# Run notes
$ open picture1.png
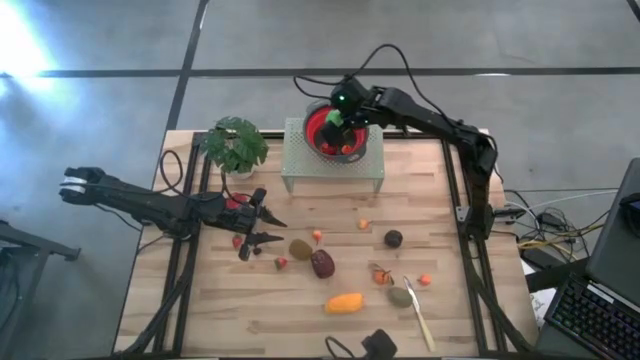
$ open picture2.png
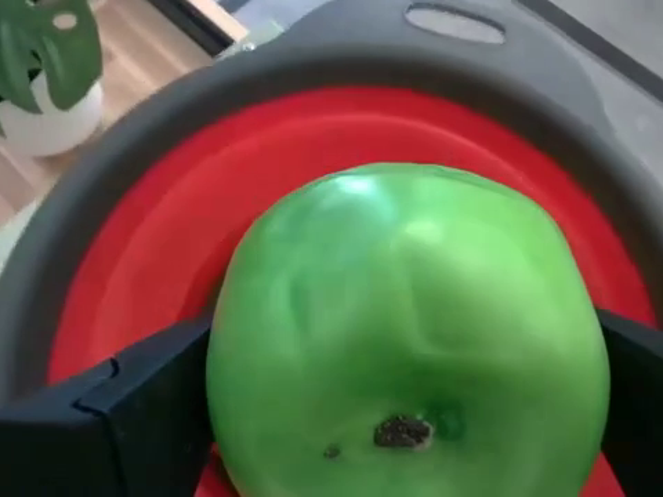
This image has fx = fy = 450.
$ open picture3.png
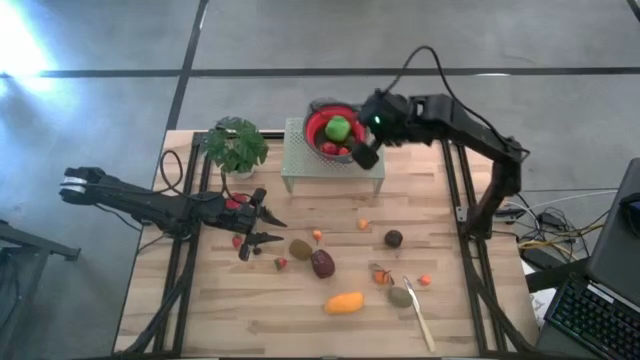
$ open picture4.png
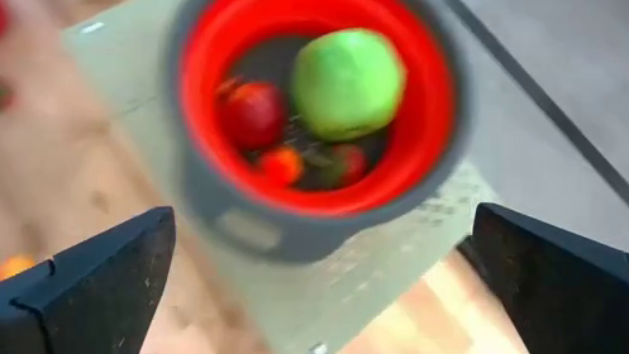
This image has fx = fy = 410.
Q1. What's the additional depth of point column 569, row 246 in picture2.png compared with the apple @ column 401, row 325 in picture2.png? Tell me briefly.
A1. Just about 8.1 cm.

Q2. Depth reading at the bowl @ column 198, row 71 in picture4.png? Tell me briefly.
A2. Maybe 26.8 cm.

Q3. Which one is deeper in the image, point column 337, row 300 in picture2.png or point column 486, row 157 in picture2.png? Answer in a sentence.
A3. Point column 486, row 157 in picture2.png lies farther out.

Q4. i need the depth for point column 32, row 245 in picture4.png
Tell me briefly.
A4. 38.7 cm from the camera.

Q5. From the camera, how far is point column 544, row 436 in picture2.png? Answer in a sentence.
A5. That's 6.8 cm.

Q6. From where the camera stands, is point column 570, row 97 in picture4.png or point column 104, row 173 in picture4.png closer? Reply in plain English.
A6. Point column 104, row 173 in picture4.png, by the look of it.

